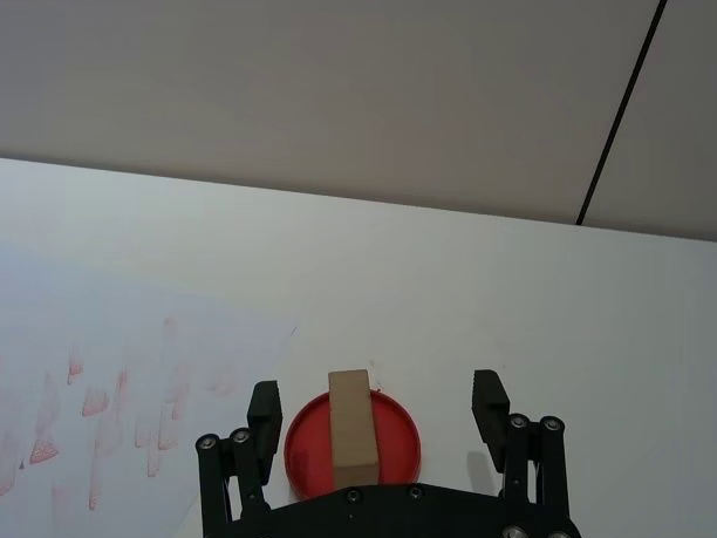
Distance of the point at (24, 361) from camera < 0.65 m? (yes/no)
Yes.
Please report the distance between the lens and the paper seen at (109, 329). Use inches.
About 11.1 in.
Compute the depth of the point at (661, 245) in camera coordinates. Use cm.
About 34.2 cm.
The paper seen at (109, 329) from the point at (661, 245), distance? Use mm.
About 389 mm.
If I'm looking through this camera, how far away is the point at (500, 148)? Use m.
About 0.343 m.
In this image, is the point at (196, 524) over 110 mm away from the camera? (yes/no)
Yes.
